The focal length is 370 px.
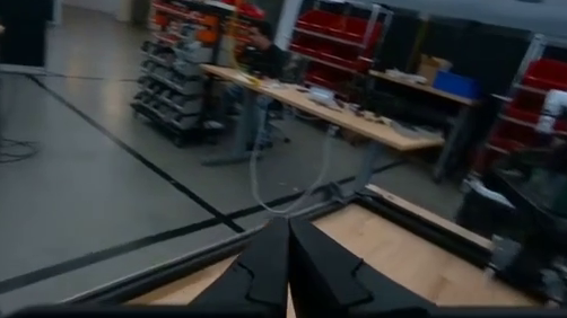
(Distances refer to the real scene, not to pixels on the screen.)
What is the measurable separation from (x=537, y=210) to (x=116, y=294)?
2.414 ft

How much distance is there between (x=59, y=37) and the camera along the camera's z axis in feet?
17.40

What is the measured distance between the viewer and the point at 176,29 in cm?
376.4

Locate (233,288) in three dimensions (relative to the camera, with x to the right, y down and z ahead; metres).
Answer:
(-0.009, 0.022, 0.062)

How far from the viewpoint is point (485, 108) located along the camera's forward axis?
14.943 feet

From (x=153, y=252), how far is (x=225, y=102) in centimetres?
243.4

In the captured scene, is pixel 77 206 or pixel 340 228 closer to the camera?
pixel 340 228

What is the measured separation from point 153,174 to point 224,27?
165.0 centimetres

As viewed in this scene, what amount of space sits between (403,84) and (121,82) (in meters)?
3.96

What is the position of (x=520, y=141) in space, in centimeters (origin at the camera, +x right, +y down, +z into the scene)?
(247.4, -18.0, 400.2)

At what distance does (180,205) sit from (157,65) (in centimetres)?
196.7

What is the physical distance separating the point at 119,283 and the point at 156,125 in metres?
3.94

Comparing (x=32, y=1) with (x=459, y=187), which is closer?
(x=32, y=1)

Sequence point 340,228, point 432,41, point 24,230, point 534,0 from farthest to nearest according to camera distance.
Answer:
1. point 432,41
2. point 534,0
3. point 24,230
4. point 340,228

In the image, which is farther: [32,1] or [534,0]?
[534,0]

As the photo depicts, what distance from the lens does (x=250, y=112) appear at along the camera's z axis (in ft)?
12.01

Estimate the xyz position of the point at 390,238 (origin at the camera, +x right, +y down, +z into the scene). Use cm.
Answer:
(22.9, 17.3, 80.1)

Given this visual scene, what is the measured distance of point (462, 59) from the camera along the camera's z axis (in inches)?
187.97

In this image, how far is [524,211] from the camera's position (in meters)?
0.76

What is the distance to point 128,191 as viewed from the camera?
268.2 centimetres

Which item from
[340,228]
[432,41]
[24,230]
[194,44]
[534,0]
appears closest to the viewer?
[340,228]

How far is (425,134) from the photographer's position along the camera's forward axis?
2654 millimetres

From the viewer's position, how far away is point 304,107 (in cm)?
268.3
